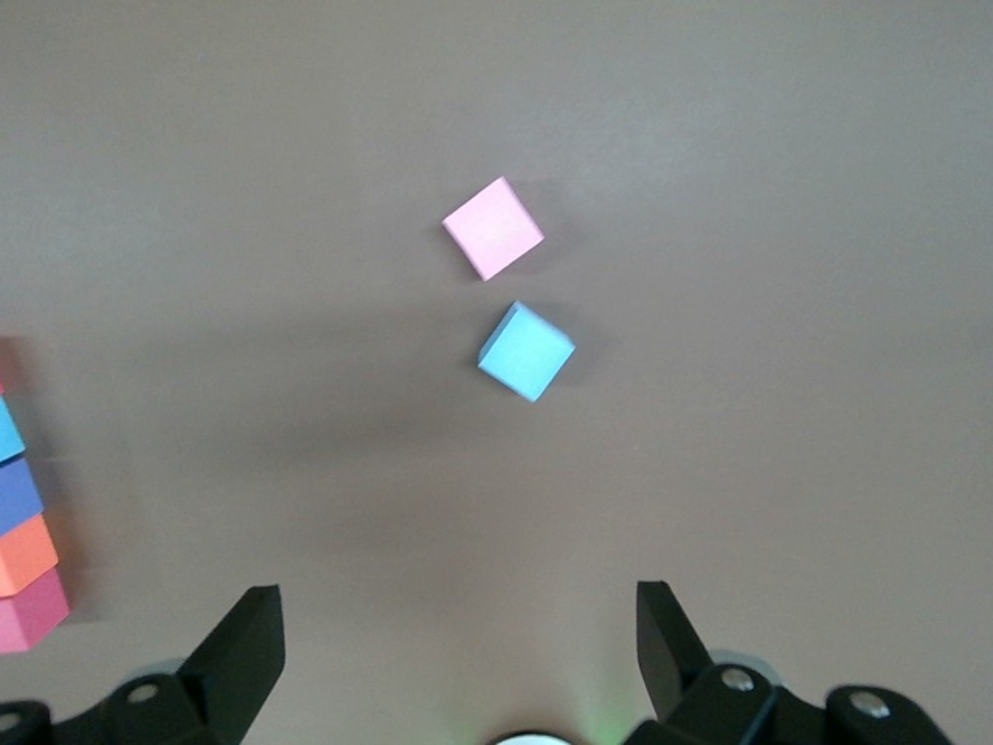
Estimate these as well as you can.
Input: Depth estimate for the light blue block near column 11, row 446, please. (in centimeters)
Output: Looks like 59.3 cm.
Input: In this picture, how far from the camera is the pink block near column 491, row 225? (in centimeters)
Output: Approximately 49.5 cm.
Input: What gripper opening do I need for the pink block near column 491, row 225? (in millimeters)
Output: Close to 61 mm.
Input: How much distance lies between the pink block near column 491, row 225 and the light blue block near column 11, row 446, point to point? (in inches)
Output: Looks like 20.7 in.
